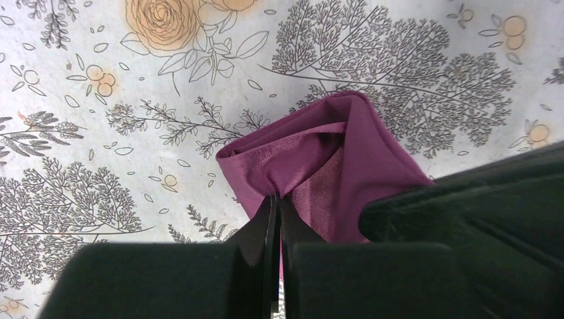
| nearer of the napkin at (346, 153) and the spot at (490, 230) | spot at (490, 230) |
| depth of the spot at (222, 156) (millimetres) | 158 |
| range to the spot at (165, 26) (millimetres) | 148 |
